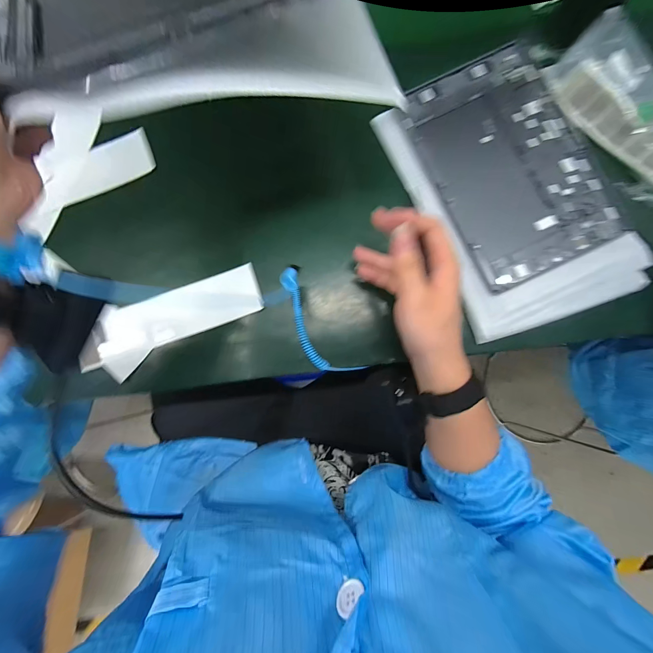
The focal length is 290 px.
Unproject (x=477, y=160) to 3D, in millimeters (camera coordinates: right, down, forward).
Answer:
(173, -191, 335)

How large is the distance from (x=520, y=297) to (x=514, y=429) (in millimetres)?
873

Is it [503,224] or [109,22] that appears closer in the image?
[109,22]

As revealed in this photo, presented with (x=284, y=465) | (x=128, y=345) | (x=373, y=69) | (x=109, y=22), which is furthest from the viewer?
(x=128, y=345)

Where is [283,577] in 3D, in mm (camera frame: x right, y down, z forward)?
(-26, 154, 179)

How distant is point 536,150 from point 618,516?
1.23 metres

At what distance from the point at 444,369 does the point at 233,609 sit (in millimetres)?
211

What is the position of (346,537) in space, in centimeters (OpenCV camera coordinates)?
(1.5, 15.8, 21.8)

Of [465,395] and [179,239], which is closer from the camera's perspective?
[465,395]

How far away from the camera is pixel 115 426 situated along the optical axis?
3.439 ft

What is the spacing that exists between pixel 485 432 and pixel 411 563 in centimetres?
13.1

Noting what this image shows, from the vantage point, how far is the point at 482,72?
1.124ft

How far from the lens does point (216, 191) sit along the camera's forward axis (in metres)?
0.35

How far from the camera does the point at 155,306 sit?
1.115 ft

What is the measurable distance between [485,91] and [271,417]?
1.736ft

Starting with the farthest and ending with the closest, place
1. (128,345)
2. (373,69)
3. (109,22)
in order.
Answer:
(128,345) → (373,69) → (109,22)

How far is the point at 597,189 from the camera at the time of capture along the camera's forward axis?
328 mm

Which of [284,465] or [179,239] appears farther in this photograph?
[179,239]

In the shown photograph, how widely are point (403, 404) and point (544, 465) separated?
40.67 inches

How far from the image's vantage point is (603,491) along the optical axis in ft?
3.14

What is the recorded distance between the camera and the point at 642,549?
2.970ft

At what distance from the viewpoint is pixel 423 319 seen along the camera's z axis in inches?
9.24

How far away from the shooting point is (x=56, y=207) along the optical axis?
0.35 metres
